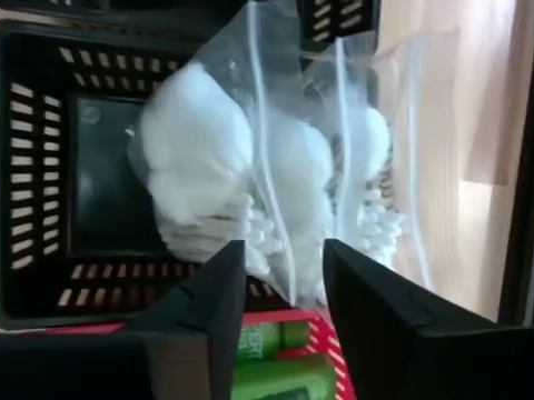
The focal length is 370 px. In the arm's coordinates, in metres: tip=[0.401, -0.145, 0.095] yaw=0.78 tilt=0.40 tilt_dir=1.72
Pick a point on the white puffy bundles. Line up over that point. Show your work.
White puffy bundles: at (237, 178)
Spot straight below the gripper: (267, 246)
Offset right in the picture ≈ -0.011 m
Offset up in the picture ≈ 0.025 m
Picture right, in the arm's axes = (cos(yaw), sin(yaw)) = (cos(0.78), sin(0.78)) = (0.711, 0.703)
Picture up, in the arm's axes = (-sin(yaw), cos(yaw)) = (-0.703, 0.711)
Move = offset right × picture right + offset up × picture up = -0.011 × (0.711, 0.703) + 0.025 × (-0.703, 0.711) = (-0.025, 0.010) m
New position = tip + move = (0.401, -0.145) + (-0.025, 0.010) = (0.376, -0.135) m
Distance to move = √((-0.025)² + 0.010²) = 0.027 m
Lined up to begin with (within 0.02 m)? 0.027 ≥ 0.02, so no
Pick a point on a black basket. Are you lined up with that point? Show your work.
Black basket: at (37, 168)
Spot straight below the gripper: (267, 246)
Offset right in the picture ≈ -0.090 m
Offset up in the picture ≈ 0.030 m
Picture right, in the arm's axes = (cos(yaw), sin(yaw)) = (cos(0.78), sin(0.78)) = (0.711, 0.703)
Picture up, in the arm's axes = (-sin(yaw), cos(yaw)) = (-0.703, 0.711)
Move = offset right × picture right + offset up × picture up = -0.090 × (0.711, 0.703) + 0.030 × (-0.703, 0.711) = (-0.085, -0.042) m
New position = tip + move = (0.401, -0.145) + (-0.085, -0.042) = (0.316, -0.187) m
Distance to move = √((-0.085)² + (-0.042)²) = 0.095 m
Lined up (within 0.02 m)? 0.095 ≥ 0.02, so no
